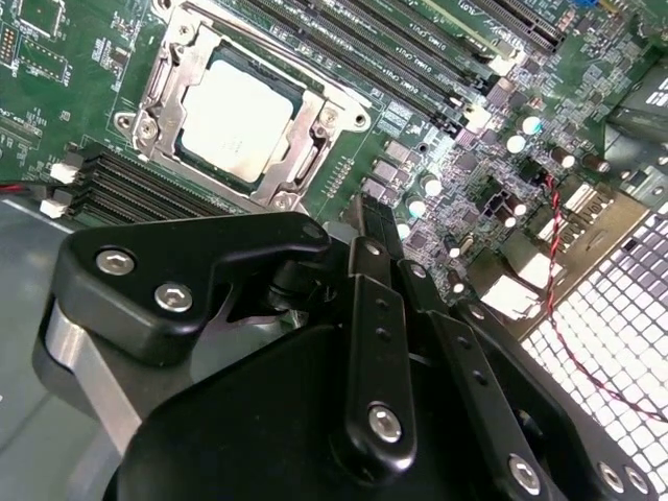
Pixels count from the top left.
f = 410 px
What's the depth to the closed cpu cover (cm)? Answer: ~18.5 cm.
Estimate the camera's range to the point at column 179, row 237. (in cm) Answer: ~8.7 cm.
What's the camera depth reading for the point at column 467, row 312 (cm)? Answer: ~11.8 cm.
